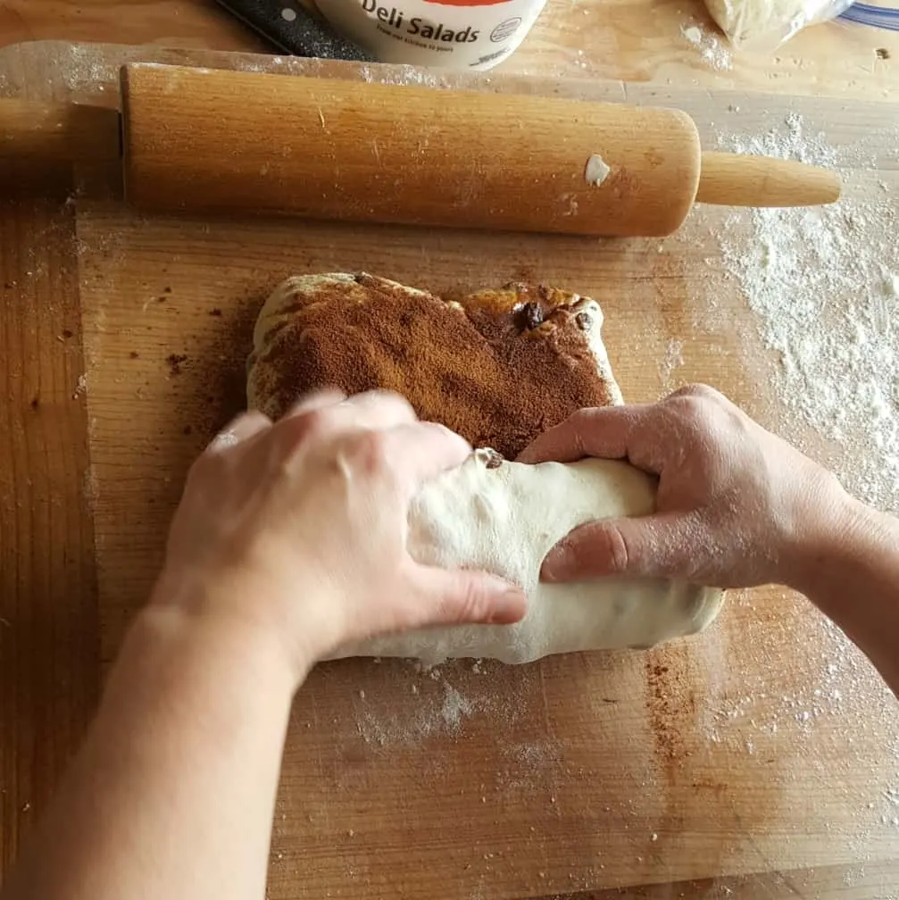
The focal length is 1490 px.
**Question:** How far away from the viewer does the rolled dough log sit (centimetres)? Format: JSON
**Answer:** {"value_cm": 67.2}

